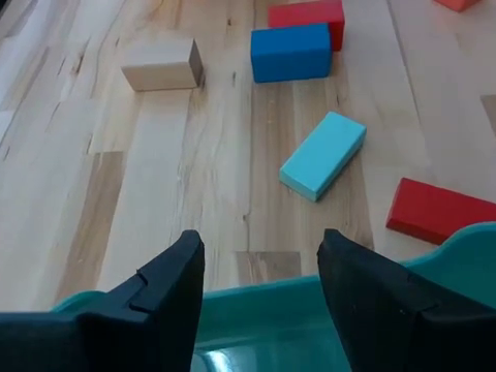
> On which side should I place a label so it sits over the plain wood-coloured block seen at [162, 66], right or left?
Left
> Of the plain wood-coloured block seen at [162, 66] or the red bar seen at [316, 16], which would a left-moving sweep hit last?
The plain wood-coloured block
